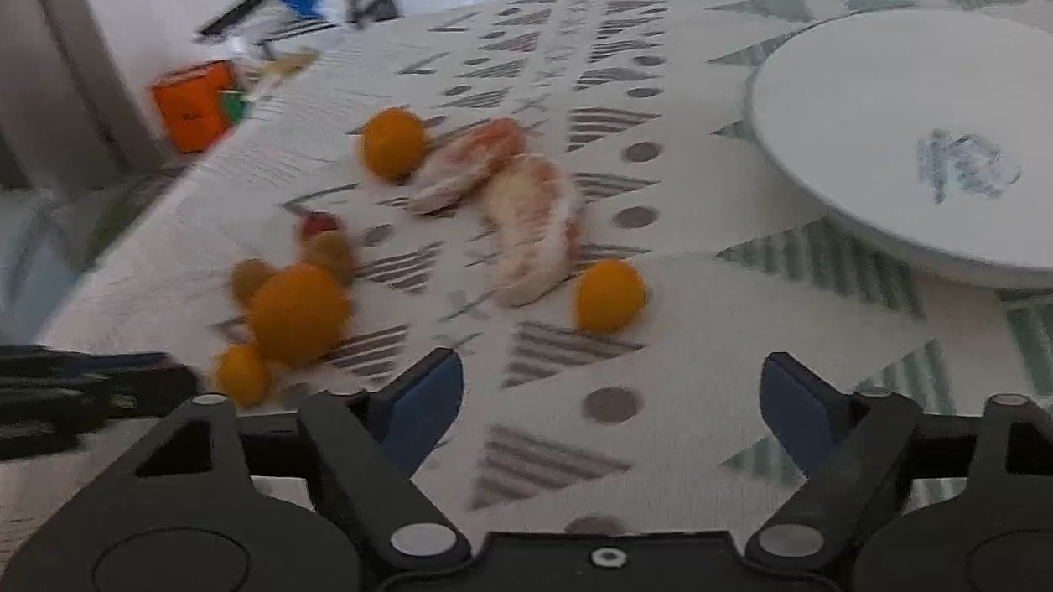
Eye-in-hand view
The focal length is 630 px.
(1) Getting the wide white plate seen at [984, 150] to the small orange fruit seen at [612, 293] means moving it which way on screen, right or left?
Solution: left
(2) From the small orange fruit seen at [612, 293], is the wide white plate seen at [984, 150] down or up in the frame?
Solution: up
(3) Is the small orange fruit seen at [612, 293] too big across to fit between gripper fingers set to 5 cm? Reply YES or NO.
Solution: NO
